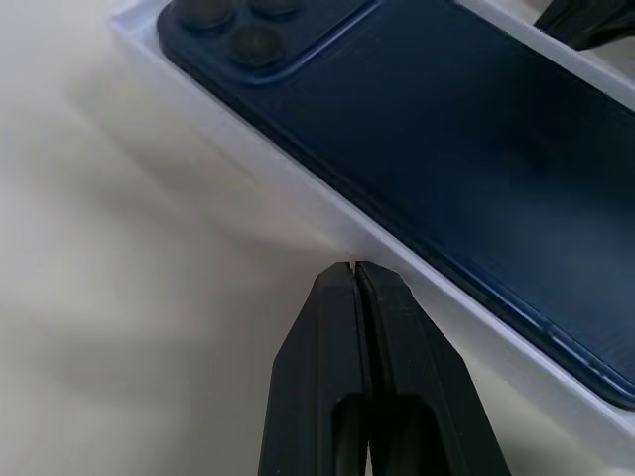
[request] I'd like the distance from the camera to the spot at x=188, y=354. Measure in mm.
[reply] 95
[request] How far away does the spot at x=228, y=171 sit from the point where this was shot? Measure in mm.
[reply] 109
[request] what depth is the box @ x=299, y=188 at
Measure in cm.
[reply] 9
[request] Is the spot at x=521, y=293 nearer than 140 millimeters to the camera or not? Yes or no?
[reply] yes
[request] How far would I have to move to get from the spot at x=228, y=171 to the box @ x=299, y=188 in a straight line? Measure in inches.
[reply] 1
